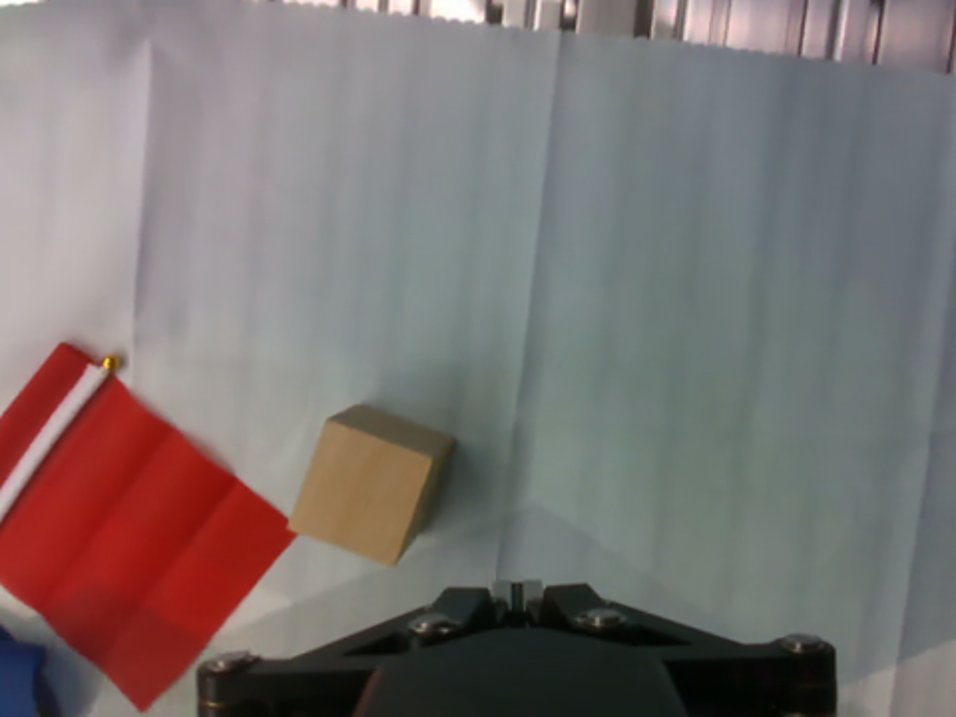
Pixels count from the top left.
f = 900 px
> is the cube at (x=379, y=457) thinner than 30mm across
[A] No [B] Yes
A
